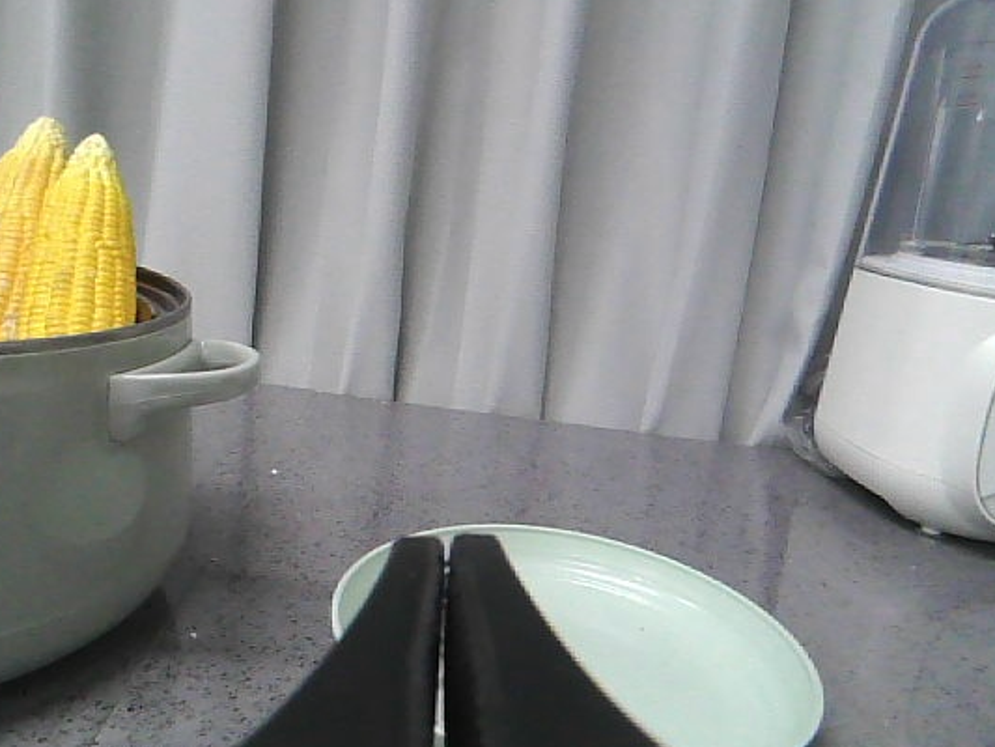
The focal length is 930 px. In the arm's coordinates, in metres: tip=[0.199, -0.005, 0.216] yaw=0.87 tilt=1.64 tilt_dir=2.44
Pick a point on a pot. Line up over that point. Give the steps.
Pot: pixel (25, 475)
Where the gripper would land: (451, 606)
Offset right in the image ≈ -0.127 m
Offset up in the image ≈ 0.177 m
Image right, in the arm's axes = (cos(yaw), sin(yaw)) = (cos(0.87), sin(0.87)) = (0.645, 0.764)
Image up, in the arm's axes = (-sin(yaw), cos(yaw)) = (-0.764, 0.645)
Move = offset right × image right + offset up × image up = -0.127 × (0.645, 0.764) + 0.177 × (-0.764, 0.645) = (-0.217, 0.017) m
New position = tip + move = (0.199, -0.005) + (-0.217, 0.017) = (-0.018, 0.012) m
Distance to move = √((-0.217)² + 0.017²) = 0.218 m
Lined up already (within 0.02 m)? 0.218 ≥ 0.02, so no
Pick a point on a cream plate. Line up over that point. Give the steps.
Cream plate: pixel (700, 667)
Where the gripper would land: (451, 606)
Offset right in the image ≈ 0.134 m
Offset up in the image ≈ 0.252 m (measured parallel to the ground, though from here the point appears below the landing spot)
Image right, in the arm's axes = (cos(yaw), sin(yaw)) = (cos(0.87), sin(0.87)) = (0.645, 0.764)
Image up, in the arm's axes = (-sin(yaw), cos(yaw)) = (-0.764, 0.645)
Move = offset right × image right + offset up × image up = 0.134 × (0.645, 0.764) + 0.252 × (-0.764, 0.645) = (-0.106, 0.265) m
New position = tip + move = (0.199, -0.005) + (-0.106, 0.265) = (0.093, 0.260) m
Distance to move = √((-0.106)² + 0.265²) = 0.285 m
Lined up already (within 0.02 m)? 0.285 ≥ 0.02, so no
